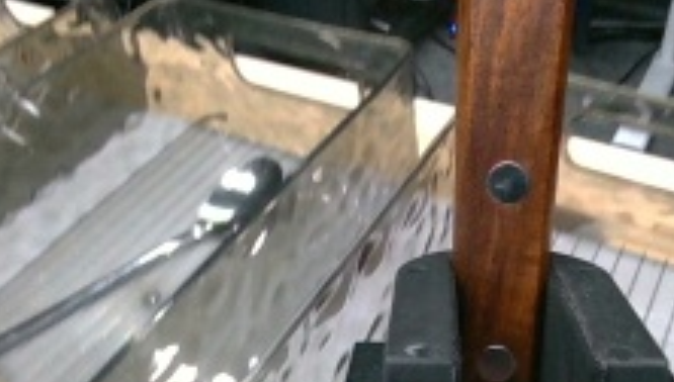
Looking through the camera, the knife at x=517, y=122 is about 8.0 cm away.
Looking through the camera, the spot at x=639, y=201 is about 28.4 cm away.
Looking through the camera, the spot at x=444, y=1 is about 165.2 cm away.
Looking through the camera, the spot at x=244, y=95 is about 38.9 cm away.
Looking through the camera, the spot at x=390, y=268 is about 24.5 cm away.
